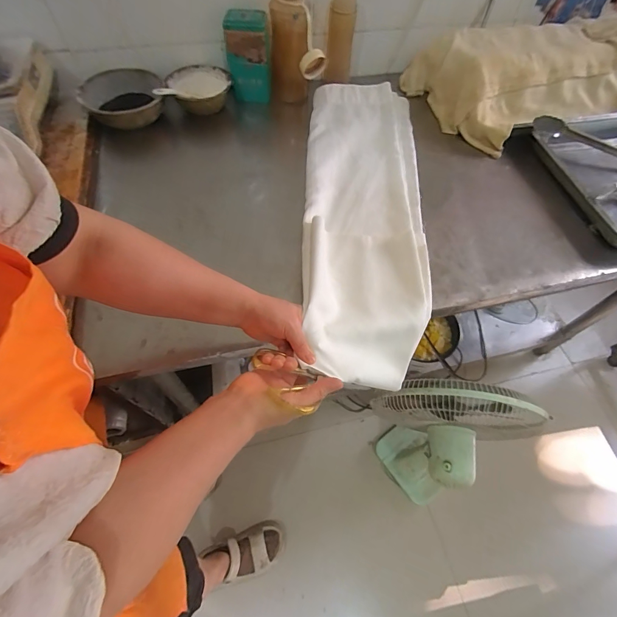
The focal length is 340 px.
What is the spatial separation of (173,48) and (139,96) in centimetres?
14.5

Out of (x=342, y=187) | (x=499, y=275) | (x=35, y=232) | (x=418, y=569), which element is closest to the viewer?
(x=35, y=232)

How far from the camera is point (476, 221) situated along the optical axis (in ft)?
2.37

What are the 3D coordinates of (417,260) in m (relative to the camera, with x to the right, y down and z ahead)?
(0.201, -0.089, 0.629)

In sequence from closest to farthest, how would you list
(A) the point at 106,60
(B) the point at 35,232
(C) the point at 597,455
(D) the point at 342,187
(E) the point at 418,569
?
(B) the point at 35,232, (D) the point at 342,187, (A) the point at 106,60, (E) the point at 418,569, (C) the point at 597,455

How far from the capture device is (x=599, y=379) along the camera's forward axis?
1401 millimetres

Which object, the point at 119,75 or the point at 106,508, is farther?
the point at 119,75

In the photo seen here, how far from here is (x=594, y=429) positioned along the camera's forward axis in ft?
4.14

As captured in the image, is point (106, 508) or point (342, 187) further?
point (342, 187)

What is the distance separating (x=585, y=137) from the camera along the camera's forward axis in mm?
853

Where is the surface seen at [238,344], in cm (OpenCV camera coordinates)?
(-11.4, 5.9, 55.9)

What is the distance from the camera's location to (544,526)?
42.46 inches

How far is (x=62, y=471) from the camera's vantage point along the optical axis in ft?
0.75

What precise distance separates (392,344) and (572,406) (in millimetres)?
1206

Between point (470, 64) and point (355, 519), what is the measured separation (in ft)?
4.38

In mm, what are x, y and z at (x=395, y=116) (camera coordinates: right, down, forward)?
(220, -488, 867)

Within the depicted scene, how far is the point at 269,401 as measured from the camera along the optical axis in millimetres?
392

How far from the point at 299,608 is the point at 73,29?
1597 mm

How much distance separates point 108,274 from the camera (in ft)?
1.25

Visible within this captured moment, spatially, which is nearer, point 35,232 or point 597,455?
point 35,232

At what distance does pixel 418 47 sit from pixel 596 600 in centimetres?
173.7

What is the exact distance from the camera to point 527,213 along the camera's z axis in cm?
75.7

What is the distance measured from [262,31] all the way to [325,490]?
1311 mm
